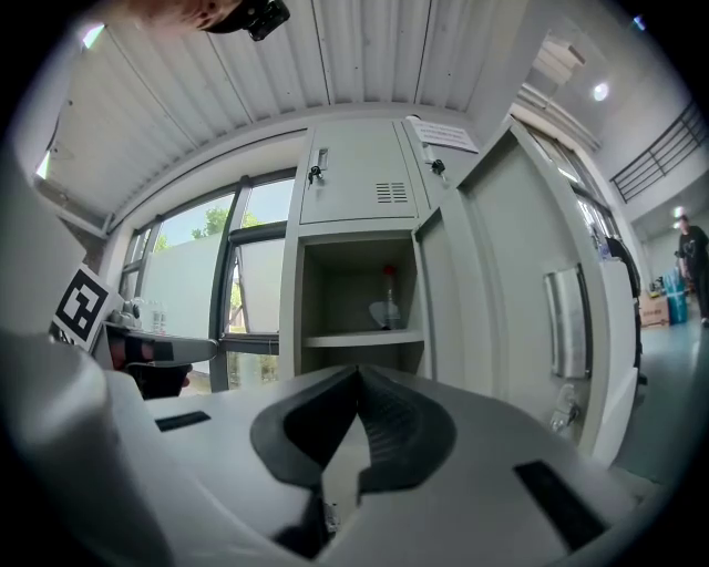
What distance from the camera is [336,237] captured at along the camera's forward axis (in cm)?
34.4

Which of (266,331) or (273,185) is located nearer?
(266,331)

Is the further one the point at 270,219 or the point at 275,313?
the point at 270,219

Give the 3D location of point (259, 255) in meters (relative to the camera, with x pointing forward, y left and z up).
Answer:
(1.224, 0.785, 0.231)

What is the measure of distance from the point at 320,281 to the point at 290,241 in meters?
0.239

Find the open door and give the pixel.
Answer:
[521, 288]

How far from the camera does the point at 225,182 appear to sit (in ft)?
4.265

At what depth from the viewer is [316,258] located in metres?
0.475

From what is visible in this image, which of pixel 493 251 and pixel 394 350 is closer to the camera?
pixel 493 251

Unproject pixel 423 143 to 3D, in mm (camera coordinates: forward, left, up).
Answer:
(377, -189, 403)

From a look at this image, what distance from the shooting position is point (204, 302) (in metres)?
1.118

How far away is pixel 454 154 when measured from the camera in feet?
1.221

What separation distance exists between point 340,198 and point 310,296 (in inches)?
9.59

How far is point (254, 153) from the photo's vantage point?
1091 millimetres

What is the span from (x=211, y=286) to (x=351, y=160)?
4.838 feet

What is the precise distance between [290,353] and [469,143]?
76.8cm

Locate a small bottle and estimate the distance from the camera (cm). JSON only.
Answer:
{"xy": [388, 299], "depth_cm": 60.3}

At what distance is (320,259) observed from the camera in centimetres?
49.4

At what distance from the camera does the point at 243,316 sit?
1.201 meters
